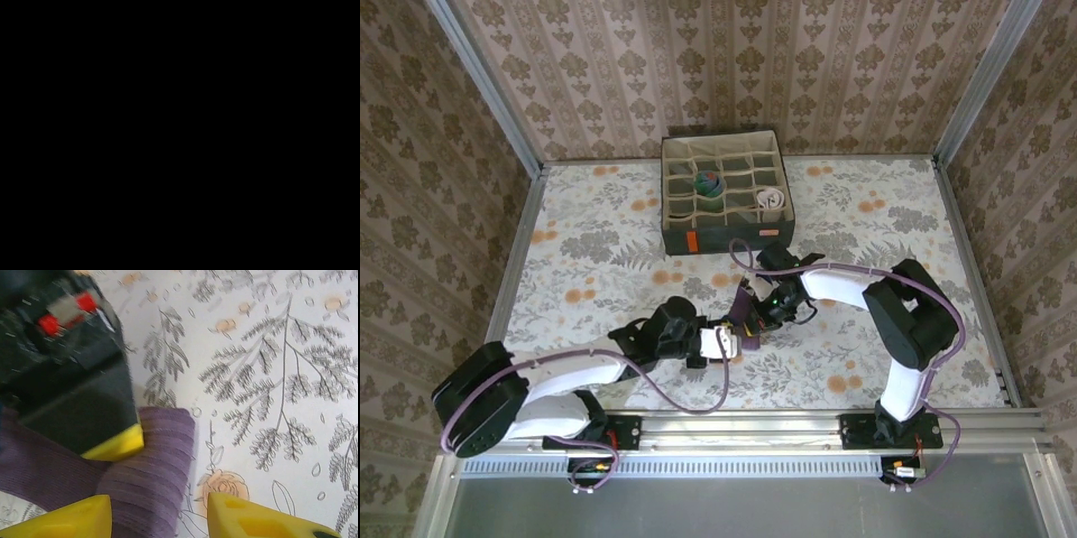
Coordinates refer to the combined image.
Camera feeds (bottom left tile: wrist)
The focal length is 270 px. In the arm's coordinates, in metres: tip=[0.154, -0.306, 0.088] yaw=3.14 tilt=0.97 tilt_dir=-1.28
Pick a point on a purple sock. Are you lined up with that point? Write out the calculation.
Purple sock: pixel (156, 450)
Going straight down, the gripper lands at: (205, 519)
Gap right in the image ≈ -0.016 m
Gap up in the image ≈ 0.035 m
Image right, in the arm's axes = (cos(yaw), sin(yaw)) = (cos(3.14), sin(3.14)) = (-1.000, 0.002)
Image up, in the arm's axes = (-sin(yaw), cos(yaw)) = (-0.002, -1.000)
Move = gap right × image right + gap up × image up = -0.016 × (-1.000, 0.002) + 0.035 × (-0.002, -1.000) = (0.016, -0.035) m
Target = tip + move = (0.154, -0.306) + (0.016, -0.035) = (0.170, -0.341) m
Distance to move = √(0.016² + (-0.035)²) = 0.038 m
Lined up (within 0.02 m)? 0.038 ≥ 0.02, so no
